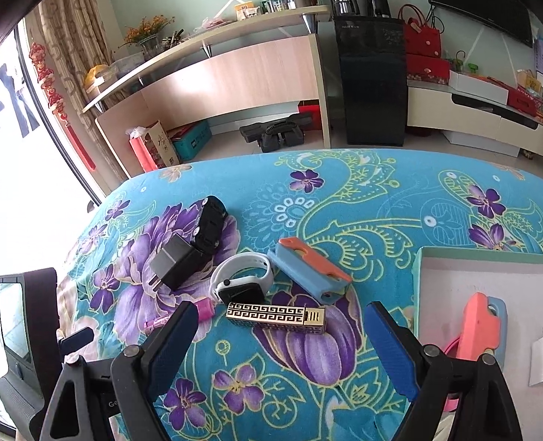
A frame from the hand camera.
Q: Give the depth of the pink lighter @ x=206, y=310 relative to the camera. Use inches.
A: 7 in
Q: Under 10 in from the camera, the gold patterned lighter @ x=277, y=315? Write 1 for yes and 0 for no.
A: 1
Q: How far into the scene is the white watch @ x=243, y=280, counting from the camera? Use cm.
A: 18 cm
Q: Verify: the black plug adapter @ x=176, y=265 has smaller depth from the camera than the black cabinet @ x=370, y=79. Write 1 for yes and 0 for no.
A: 1
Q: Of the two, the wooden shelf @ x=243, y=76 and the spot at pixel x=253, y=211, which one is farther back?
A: the wooden shelf @ x=243, y=76
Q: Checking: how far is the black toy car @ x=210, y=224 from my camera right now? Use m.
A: 0.25 m
